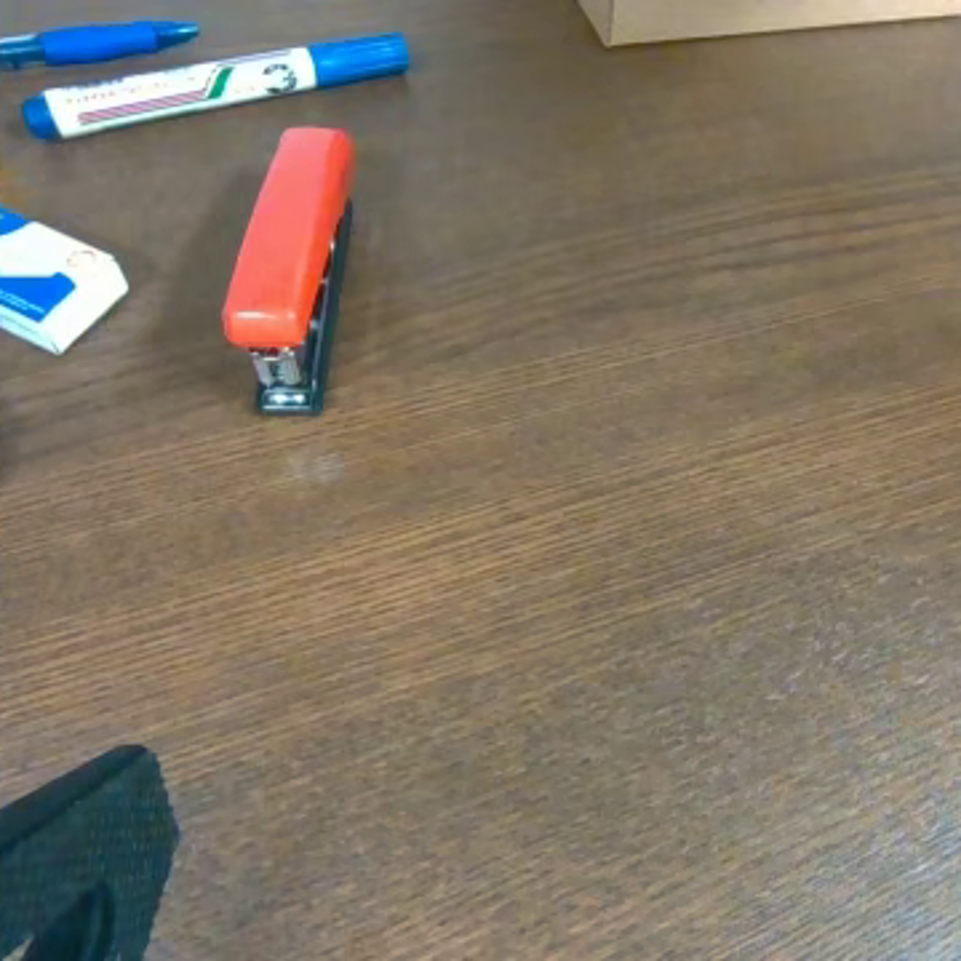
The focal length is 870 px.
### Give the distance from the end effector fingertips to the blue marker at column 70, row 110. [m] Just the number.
0.320

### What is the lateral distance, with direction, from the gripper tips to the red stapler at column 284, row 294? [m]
left: 0.080

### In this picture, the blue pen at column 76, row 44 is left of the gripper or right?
left

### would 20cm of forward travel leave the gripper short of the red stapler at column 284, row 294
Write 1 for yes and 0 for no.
0

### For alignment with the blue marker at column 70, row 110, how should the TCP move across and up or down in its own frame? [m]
left: 0.185, up: 0.057

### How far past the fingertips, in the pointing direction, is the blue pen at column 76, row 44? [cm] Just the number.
29.7

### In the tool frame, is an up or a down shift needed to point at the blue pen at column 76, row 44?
up

